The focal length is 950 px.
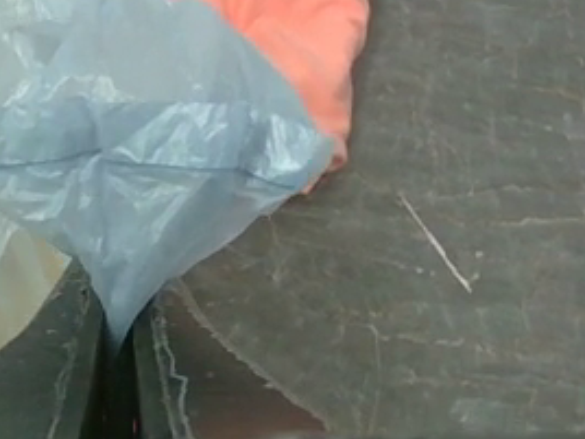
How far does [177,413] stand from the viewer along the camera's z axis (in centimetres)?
8.3

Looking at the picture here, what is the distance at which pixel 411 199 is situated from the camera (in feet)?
1.820

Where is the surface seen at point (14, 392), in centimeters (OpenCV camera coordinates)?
(-2.6, 1.6, 8.6)

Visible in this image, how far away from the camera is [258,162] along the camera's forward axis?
0.106 metres

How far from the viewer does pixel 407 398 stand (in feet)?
1.619

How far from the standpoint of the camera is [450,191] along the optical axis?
22.05 inches

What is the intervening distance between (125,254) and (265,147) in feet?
0.069

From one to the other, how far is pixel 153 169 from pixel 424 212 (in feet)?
1.492

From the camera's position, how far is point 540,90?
603 millimetres

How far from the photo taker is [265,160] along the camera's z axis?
0.347 ft

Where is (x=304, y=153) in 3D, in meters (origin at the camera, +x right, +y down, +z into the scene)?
(0.001, -0.007, 0.107)

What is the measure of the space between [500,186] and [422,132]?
5.5 cm

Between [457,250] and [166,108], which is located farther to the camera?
[457,250]

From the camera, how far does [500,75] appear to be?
608 mm

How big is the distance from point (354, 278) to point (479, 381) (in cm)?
8.1

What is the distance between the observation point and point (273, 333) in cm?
50.6

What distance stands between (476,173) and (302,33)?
13.1 centimetres

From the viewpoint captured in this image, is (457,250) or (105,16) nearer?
(105,16)

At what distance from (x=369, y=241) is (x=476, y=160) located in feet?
0.280

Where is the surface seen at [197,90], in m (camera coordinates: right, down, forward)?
(-0.011, -0.015, 0.106)
